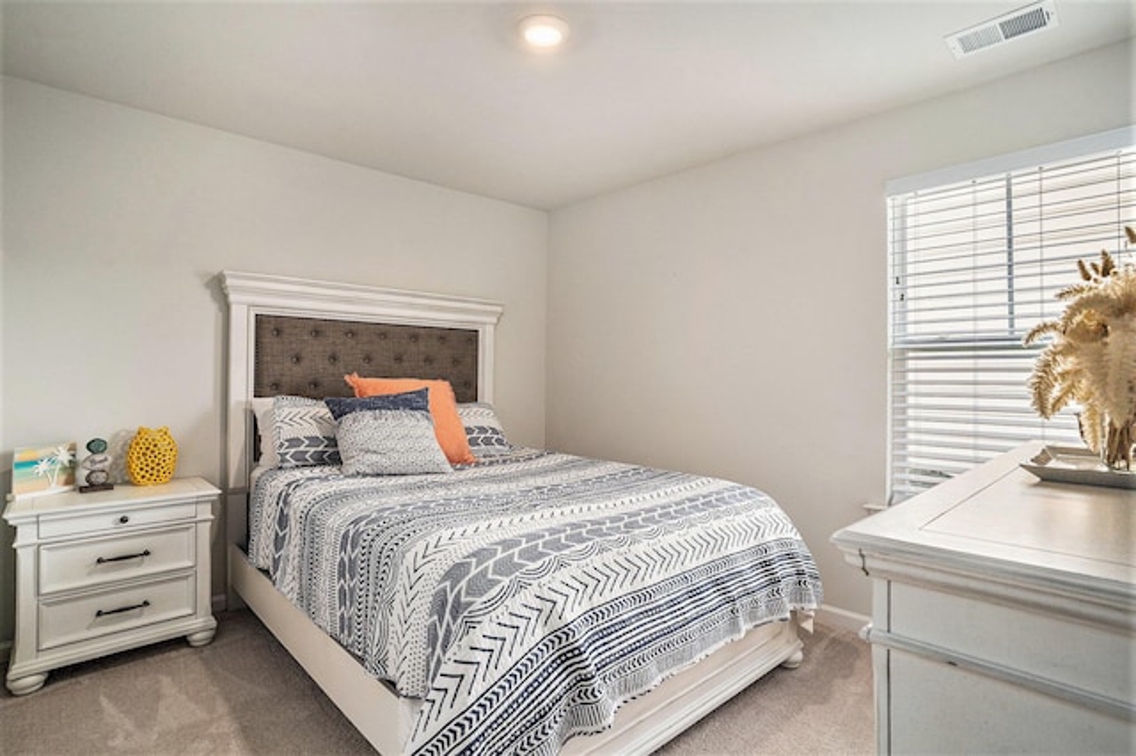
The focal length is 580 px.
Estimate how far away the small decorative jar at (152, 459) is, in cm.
255.5
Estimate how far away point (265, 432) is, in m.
2.799
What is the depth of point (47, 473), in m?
2.352
